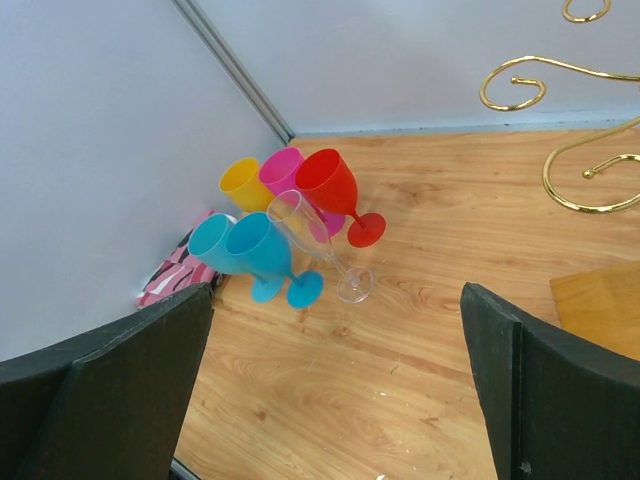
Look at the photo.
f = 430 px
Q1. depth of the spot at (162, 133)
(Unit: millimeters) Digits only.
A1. 905

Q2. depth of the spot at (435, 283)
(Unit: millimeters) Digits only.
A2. 626

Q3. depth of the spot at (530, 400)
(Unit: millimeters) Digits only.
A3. 89

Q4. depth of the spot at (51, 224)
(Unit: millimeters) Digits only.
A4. 783

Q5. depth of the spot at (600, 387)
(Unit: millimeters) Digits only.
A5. 64

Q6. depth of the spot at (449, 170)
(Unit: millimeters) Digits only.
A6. 742

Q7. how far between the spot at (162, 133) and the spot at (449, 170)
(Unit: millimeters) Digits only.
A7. 582

